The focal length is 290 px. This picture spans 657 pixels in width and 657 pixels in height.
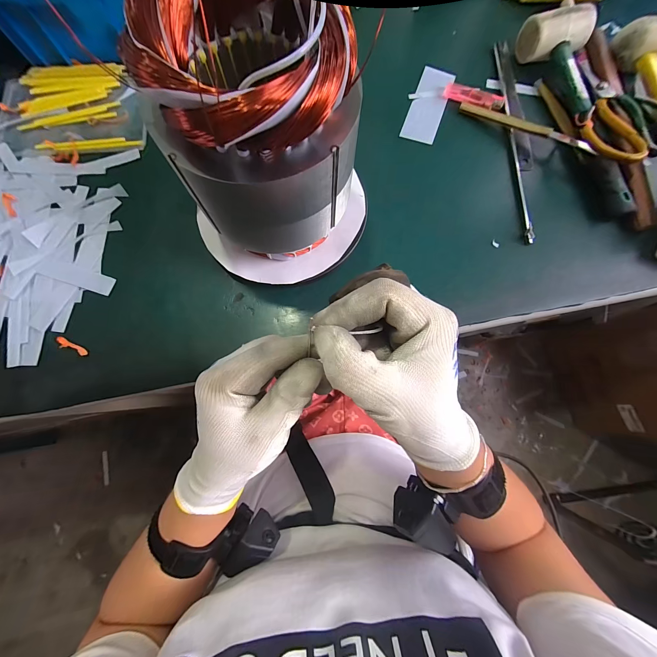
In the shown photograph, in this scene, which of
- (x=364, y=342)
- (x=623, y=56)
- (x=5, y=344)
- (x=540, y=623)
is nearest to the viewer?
(x=364, y=342)

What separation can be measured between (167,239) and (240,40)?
0.687ft

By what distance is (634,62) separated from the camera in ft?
1.23

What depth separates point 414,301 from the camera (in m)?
0.15

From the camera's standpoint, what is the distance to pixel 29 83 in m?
0.39

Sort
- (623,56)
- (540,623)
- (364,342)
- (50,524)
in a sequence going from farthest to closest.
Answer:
1. (50,524)
2. (623,56)
3. (540,623)
4. (364,342)

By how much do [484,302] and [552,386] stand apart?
1.00 meters

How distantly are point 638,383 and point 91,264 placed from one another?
49.85 inches

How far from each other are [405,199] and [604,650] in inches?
16.13

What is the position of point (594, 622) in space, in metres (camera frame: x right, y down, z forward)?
(0.175, 0.193, 0.188)

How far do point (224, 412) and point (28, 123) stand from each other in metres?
0.49

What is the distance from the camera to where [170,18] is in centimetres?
18.1

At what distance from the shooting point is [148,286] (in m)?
0.33

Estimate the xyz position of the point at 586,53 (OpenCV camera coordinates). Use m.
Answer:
(0.349, -0.373, 0.388)

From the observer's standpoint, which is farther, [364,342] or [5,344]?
[5,344]

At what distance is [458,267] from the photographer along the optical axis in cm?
34.5

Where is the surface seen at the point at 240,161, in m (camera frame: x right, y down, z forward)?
(-0.061, -0.116, 0.198)

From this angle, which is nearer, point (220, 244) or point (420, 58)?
point (220, 244)

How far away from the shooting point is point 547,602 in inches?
8.11

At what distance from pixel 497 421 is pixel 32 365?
1231 millimetres

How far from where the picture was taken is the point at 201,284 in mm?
332

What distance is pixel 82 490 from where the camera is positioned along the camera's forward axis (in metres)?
1.00
